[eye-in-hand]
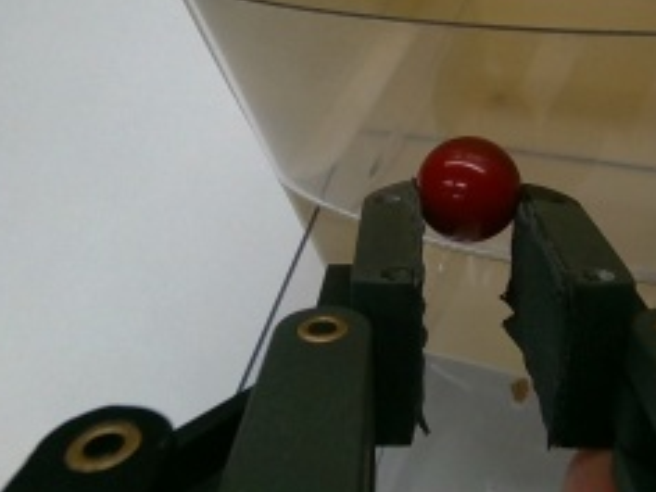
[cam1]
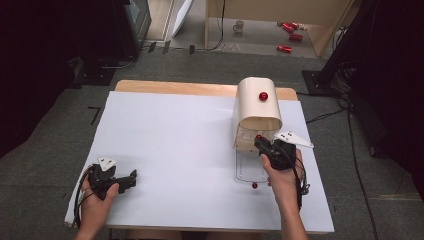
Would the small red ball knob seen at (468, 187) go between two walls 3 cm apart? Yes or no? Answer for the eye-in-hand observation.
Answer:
Yes.
